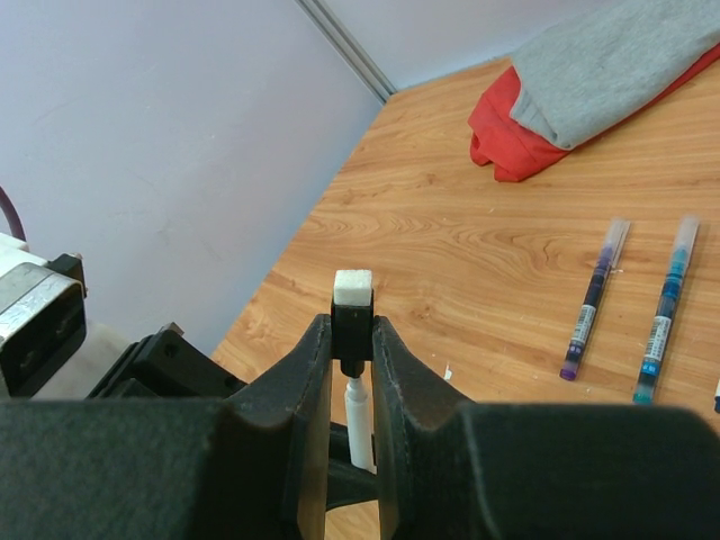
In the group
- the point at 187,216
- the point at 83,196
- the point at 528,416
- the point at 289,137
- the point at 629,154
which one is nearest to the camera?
the point at 528,416

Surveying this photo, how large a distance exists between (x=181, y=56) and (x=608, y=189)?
0.68 m

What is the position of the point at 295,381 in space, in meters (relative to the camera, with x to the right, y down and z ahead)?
(-0.013, 0.023, 0.089)

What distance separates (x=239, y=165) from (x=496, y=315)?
0.58 meters

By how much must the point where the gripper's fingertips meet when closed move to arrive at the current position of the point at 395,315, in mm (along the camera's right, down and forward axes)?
(49, 34, 336)

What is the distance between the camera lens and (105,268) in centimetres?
70.1

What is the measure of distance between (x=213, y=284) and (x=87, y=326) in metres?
0.61

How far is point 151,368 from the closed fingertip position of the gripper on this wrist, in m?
0.10

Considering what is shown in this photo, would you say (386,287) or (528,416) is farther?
(386,287)

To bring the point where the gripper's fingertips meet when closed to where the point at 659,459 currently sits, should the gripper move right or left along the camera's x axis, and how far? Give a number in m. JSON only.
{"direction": "right", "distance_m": 0.029}

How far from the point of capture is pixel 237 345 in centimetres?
70.5

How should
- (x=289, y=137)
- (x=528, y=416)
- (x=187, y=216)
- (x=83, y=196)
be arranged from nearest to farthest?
1. (x=528, y=416)
2. (x=83, y=196)
3. (x=187, y=216)
4. (x=289, y=137)

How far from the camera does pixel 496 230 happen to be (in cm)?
45.4

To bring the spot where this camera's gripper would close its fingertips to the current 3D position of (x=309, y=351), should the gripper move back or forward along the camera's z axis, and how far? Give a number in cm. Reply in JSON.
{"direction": "back", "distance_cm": 4.1}

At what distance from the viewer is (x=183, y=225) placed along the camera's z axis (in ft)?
2.49

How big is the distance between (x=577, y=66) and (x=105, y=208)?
26.94 inches

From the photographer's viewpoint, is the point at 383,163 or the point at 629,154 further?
the point at 383,163

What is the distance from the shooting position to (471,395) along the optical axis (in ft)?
1.18

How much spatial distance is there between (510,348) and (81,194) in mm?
660

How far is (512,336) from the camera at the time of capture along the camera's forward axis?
0.36 meters

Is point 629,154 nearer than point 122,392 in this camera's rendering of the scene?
No

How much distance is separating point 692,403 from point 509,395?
0.12 m

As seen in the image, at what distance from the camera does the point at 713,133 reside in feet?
1.14

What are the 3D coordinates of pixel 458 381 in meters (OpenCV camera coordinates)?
(0.087, 0.099, 0.376)

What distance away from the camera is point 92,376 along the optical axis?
0.634 ft

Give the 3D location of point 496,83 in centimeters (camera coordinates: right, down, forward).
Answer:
(18.1, -23.8, 56.4)

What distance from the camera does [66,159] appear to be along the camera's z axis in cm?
65.7
